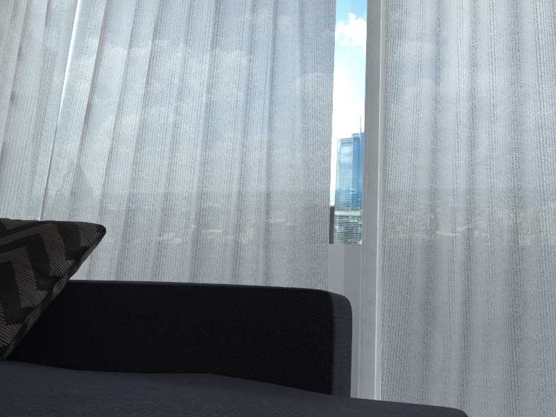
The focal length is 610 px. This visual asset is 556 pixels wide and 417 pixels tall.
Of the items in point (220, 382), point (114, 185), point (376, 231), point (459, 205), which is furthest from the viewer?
point (114, 185)

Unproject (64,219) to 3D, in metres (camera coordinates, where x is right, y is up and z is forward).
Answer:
(-0.80, -0.04, 2.34)

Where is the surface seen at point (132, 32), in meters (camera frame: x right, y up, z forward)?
(-0.57, 0.69, 2.38)

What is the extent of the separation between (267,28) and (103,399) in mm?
1735

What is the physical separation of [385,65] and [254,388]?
1.26 m

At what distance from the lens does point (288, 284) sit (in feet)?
6.49

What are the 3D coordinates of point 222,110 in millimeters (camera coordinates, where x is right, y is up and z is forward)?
(-199, 350, 2174)

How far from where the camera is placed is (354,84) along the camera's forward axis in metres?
2.15

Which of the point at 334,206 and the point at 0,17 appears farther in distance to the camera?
the point at 0,17

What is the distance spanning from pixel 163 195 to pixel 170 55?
0.56m

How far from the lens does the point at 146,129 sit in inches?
88.0

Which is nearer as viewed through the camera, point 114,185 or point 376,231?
point 376,231

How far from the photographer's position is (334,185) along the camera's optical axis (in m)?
2.10

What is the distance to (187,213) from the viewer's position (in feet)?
7.16

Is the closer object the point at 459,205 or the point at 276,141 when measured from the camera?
the point at 459,205

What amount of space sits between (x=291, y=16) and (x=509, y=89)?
2.76 ft

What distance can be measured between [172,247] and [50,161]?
637mm

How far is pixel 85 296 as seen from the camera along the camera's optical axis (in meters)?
1.44

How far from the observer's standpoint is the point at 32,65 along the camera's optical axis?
2.52 m

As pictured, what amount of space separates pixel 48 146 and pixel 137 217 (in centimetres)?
52

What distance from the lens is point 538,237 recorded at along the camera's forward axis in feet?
5.63

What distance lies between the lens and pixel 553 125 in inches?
68.8

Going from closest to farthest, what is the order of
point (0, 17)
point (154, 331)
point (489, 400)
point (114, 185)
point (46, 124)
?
point (154, 331)
point (489, 400)
point (114, 185)
point (46, 124)
point (0, 17)
